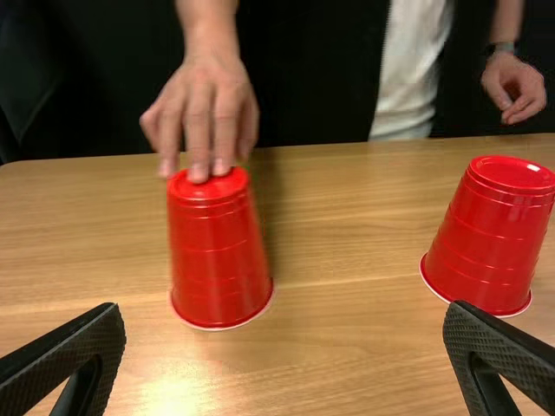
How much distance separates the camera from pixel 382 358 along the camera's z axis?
0.25m

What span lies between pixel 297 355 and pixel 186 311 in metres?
0.10

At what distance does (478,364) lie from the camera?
0.228ft

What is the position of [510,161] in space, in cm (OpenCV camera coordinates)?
(19.2, -3.7, 28.0)

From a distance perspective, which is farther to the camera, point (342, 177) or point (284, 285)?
point (342, 177)

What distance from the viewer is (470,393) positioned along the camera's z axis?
7.2 cm

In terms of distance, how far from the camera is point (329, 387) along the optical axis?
0.23 m

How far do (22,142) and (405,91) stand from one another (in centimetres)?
73.0

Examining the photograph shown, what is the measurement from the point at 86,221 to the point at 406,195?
1.360 feet

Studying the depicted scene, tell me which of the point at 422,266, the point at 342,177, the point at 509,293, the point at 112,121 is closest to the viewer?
the point at 509,293

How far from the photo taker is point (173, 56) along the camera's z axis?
0.60m

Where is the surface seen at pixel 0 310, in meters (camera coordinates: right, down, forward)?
(-0.246, 0.092, 0.296)

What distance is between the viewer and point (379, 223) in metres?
0.41

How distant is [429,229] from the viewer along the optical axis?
0.39 m

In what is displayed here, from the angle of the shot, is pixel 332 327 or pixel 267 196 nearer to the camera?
pixel 332 327

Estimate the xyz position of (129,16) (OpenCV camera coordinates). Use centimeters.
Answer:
(-25.6, -32.4, 57.0)

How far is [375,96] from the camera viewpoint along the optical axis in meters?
0.62

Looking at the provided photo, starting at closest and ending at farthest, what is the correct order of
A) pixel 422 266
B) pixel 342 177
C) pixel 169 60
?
pixel 422 266, pixel 342 177, pixel 169 60

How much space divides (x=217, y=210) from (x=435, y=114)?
0.60m

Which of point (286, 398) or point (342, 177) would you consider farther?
point (342, 177)

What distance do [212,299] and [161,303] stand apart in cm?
6.5

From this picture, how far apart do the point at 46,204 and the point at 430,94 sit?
656 mm

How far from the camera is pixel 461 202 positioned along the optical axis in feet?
0.91
